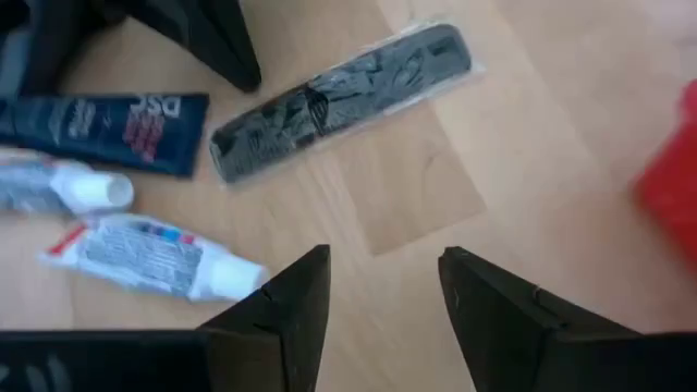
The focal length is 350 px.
From the dark blue tube near <109, 127> to point <611, 49> it is 22.4 cm.
The camera is separated from the wrapped black comb near <340, 98> by 16.1 cm.
From the wrapped black comb near <340, 98> to point <137, 231> it is 10.4 cm.
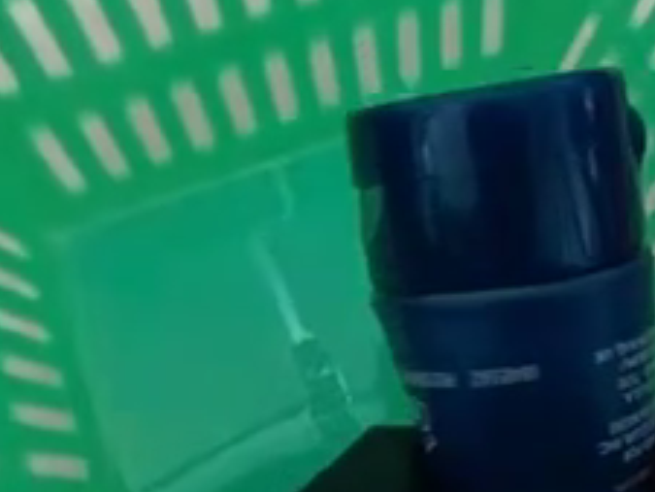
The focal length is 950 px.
From the dark blue tube near <519, 368> to point <132, 91> it is 8.0 cm.
The camera is separated from the dark blue tube near <519, 368> by 8.1 cm.
From point <295, 219> to point <18, 193> it is 4.2 cm.
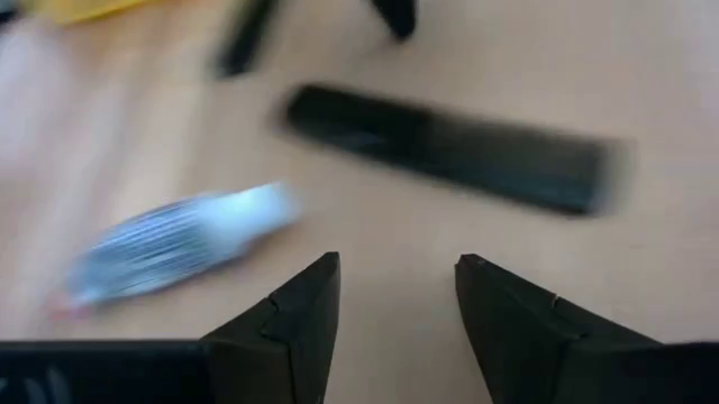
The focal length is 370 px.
From point <169, 186> to the white tube near <180, 241> it is 5.2 cm.
The camera is separated from the white tube near <180, 241> by 11.9 cm.
From point <572, 76> to point <612, 308> it is 7.8 cm.
